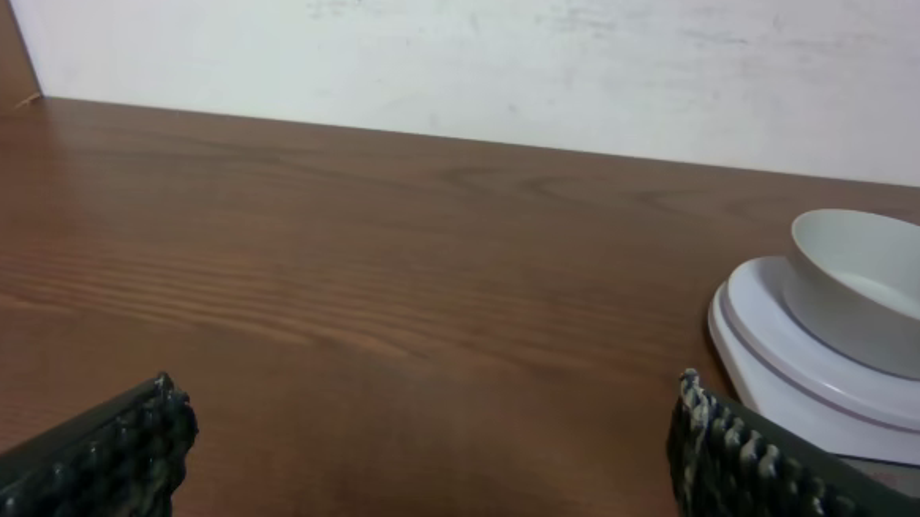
range to the scale at (862,411) (centimetres): 27
the bowl at (890,264) along-axis offset from the gripper tips (centimetres): 21
sideways offset of the scale at (862,411) from fingertips (centimetres): 22 to the right
